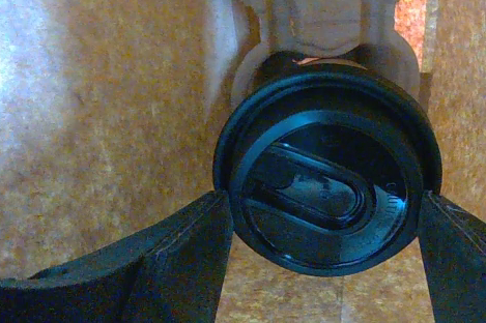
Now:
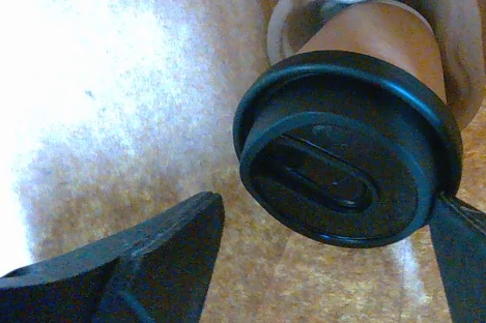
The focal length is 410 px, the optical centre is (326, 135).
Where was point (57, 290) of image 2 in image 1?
on the gripper
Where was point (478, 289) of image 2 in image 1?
on the gripper
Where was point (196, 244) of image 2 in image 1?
on the gripper
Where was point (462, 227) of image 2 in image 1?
on the gripper
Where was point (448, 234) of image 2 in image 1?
on the gripper
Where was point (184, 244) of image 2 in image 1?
on the gripper
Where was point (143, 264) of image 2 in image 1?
on the gripper
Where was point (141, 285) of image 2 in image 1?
on the gripper
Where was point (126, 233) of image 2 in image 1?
on the gripper
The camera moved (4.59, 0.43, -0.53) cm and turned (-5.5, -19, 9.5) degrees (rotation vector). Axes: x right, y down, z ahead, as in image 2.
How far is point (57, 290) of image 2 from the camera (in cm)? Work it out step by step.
Same point in image 1: it moves with the camera, so can't triangulate
Depth: about 6.0 cm
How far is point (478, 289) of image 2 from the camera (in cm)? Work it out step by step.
Same point in image 1: it moves with the camera, so can't triangulate
Depth: about 10.2 cm
